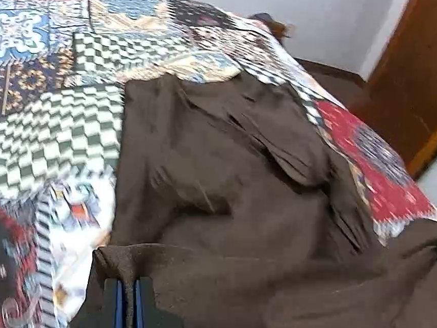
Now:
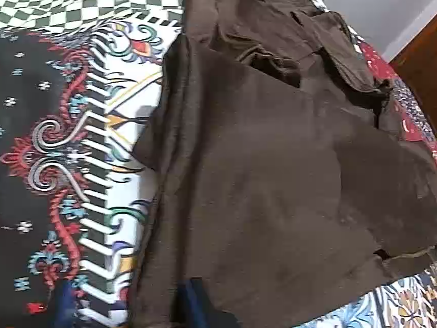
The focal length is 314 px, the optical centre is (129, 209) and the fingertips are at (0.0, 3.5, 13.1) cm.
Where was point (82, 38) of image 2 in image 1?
[30, 210]
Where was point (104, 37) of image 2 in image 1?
[47, 210]
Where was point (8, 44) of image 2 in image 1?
out of view
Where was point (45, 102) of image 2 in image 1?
[6, 285]
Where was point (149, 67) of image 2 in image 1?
[88, 234]
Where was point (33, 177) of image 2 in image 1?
out of view
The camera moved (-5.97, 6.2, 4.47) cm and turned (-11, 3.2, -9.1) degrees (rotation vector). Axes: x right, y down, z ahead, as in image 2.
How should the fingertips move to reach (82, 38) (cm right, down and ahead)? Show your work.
Match in image 1: (30, 210)
Lens distortion: too large to triangulate
Depth by eye ≈ 20.1 cm
Right of the camera ≈ -3.4 cm
Down from the camera ≈ -12.4 cm
From the fingertips = (right, down, depth) − fingertips = (-3.4, -12.4, 20.1) − (0.0, 3.5, 13.1) = (-3.4, -15.9, 7.0) cm
Between the fingers? no
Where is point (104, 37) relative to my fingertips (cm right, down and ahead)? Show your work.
Match in image 1: (47, 210)
Lens distortion: too large to triangulate
Depth by eye ≈ 19.6 cm
Right of the camera ≈ -1.8 cm
Down from the camera ≈ -12.0 cm
From the fingertips = (right, down, depth) − fingertips = (-1.8, -12.0, 19.6) − (0.0, 3.5, 13.1) = (-1.8, -15.5, 6.5) cm
Between the fingers? no
